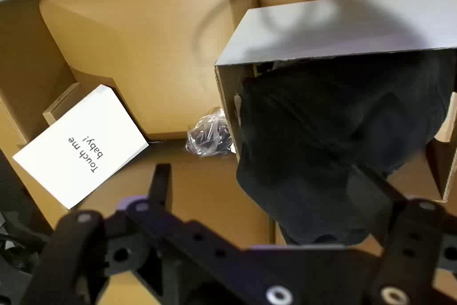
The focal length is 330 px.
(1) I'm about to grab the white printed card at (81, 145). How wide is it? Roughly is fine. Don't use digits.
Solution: three hundred twelve millimetres
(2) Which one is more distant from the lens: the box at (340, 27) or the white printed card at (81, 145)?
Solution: the white printed card
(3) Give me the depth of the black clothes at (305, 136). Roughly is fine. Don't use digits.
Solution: five hundred thirty-six millimetres
